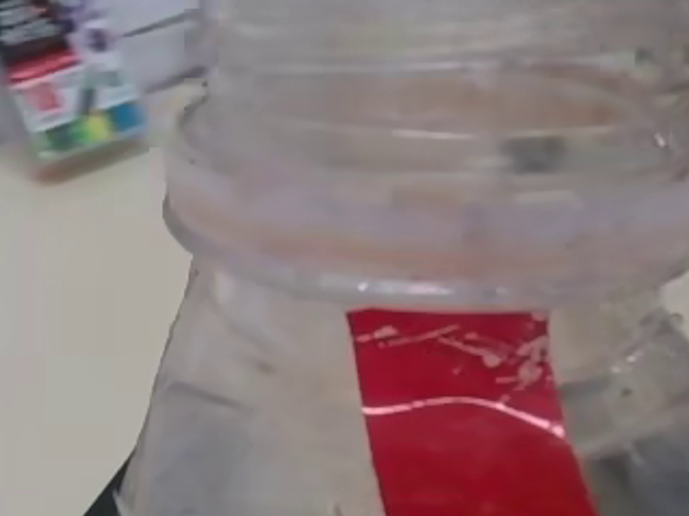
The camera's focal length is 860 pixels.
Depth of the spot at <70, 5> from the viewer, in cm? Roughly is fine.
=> 47 centimetres
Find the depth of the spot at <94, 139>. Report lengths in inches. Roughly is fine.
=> 18 inches
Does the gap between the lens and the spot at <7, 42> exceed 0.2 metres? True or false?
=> True
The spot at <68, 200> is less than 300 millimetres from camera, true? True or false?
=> False
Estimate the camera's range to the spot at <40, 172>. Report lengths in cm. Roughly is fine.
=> 48 centimetres
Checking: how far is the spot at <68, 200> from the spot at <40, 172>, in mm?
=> 49 millimetres
